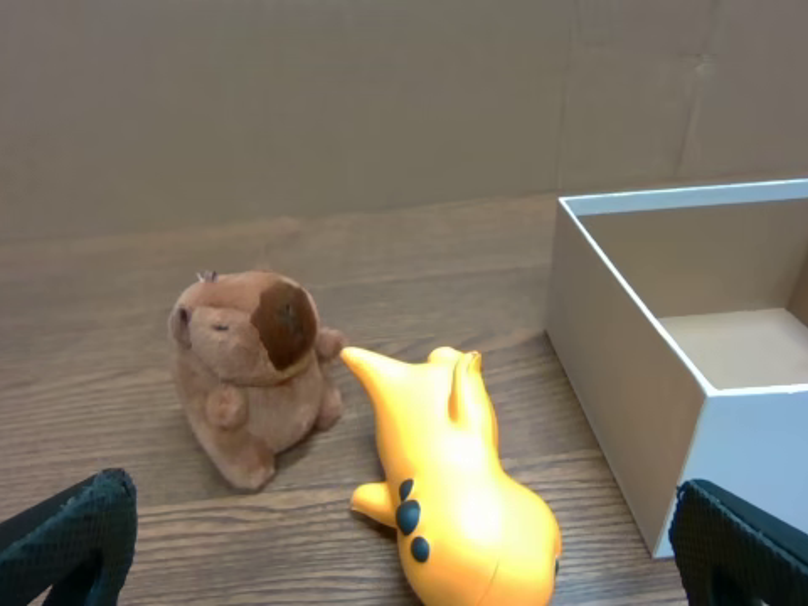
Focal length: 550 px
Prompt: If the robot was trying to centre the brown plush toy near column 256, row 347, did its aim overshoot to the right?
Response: Yes

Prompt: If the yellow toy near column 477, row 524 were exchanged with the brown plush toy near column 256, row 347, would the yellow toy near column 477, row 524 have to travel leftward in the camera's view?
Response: Yes

